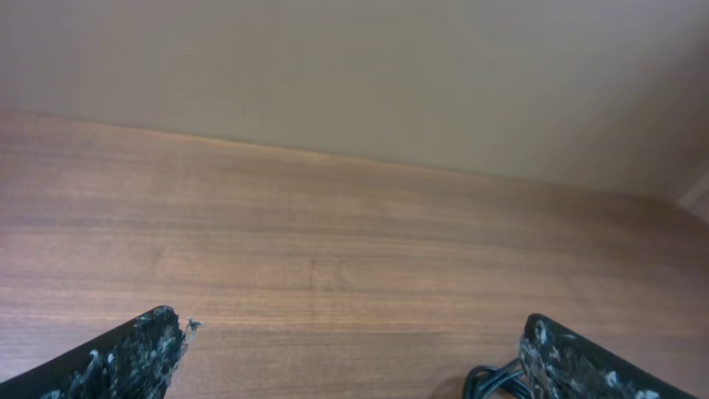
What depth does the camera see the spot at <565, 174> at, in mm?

797 millimeters

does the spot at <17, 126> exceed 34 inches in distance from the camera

no

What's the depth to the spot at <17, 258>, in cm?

33.8 centimeters

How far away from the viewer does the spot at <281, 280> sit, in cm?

39.2 centimeters

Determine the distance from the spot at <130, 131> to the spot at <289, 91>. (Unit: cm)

26.1 centimeters

